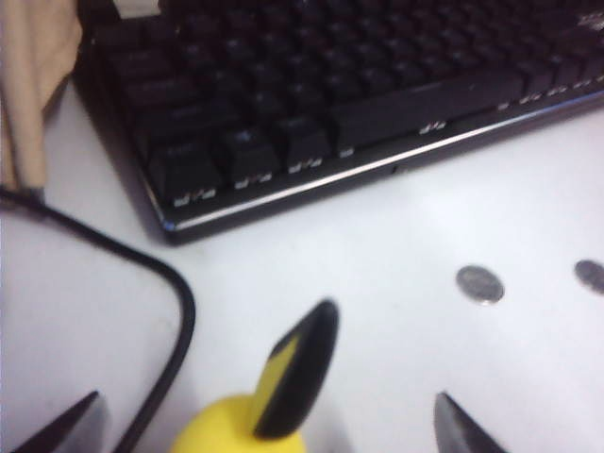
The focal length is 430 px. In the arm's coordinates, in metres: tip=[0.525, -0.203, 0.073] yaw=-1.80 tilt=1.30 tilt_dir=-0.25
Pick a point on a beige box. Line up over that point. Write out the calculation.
Beige box: at (33, 76)
Where the gripper would land: (268, 399)
Offset right in the image ≈ -0.093 m
Offset up in the image ≈ 0.104 m
Image right, in the arm's axes = (cos(yaw), sin(yaw)) = (cos(-1.80), sin(-1.80)) = (-0.227, -0.974)
Image up, in the arm's axes = (-sin(yaw), cos(yaw)) = (0.974, -0.227)
Move = offset right × image right + offset up × image up = -0.093 × (-0.227, -0.974) + 0.104 × (0.974, -0.227) = (0.122, 0.067) m
Target = tip + move = (0.525, -0.203) + (0.122, 0.067) = (0.647, -0.136) m
Distance to move = √(0.122² + 0.067²) = 0.139 m
Lined up before moving (within 0.02 m)? 0.139 ≥ 0.02, so no
